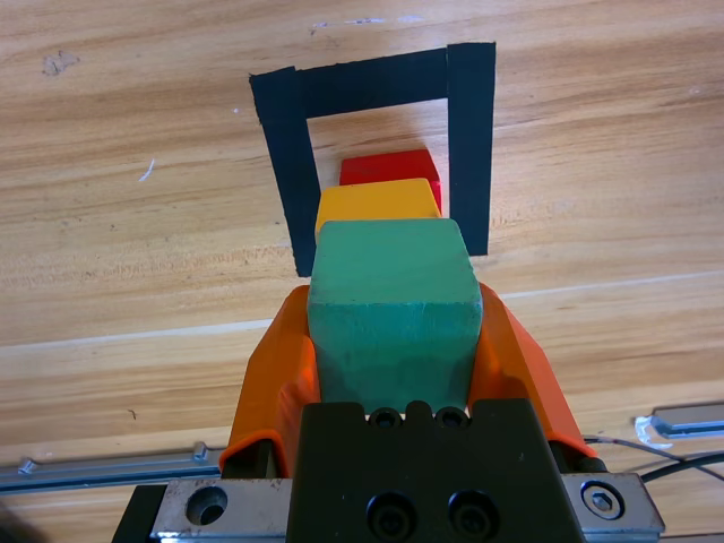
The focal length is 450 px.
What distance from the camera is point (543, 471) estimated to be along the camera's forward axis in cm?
6.8

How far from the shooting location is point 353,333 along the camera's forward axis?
0.357 feet

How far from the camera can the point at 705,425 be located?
29.6 cm

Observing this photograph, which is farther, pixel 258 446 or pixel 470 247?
pixel 470 247

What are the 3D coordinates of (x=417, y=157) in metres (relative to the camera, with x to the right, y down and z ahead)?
(0.025, -0.052, 0.196)

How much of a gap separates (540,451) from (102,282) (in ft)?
0.802

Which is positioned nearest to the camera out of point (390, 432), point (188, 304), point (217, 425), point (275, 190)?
point (390, 432)

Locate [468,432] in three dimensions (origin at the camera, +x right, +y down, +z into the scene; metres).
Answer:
(0.018, 0.027, 0.075)

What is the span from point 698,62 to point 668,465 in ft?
0.999

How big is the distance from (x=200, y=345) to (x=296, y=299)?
0.166 m

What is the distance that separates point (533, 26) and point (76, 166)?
0.211 m

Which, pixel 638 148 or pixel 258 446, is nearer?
pixel 258 446

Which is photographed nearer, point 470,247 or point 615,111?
point 615,111

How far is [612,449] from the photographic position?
13.14 inches

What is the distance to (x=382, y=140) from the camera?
20.2 cm

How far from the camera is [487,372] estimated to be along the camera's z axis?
0.349 ft

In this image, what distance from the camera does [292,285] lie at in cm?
24.6

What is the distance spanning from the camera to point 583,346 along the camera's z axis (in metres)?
0.274

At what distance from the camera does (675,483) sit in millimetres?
361

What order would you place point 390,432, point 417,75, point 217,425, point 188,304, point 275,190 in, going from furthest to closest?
1. point 217,425
2. point 188,304
3. point 275,190
4. point 417,75
5. point 390,432

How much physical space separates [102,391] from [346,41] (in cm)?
26.5

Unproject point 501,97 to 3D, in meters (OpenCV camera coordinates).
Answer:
(0.061, -0.077, 0.192)

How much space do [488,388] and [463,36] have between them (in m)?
0.143
